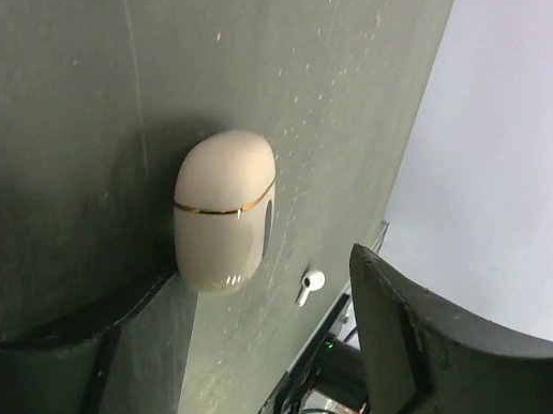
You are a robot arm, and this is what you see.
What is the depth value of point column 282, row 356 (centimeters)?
36.0 centimeters

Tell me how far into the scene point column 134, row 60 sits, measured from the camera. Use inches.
3.8 inches

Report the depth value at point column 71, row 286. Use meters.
0.104 meters

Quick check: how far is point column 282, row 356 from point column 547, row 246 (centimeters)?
46.6 centimeters

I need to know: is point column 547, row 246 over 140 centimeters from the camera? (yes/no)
No

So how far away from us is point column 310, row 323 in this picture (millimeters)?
421 millimeters

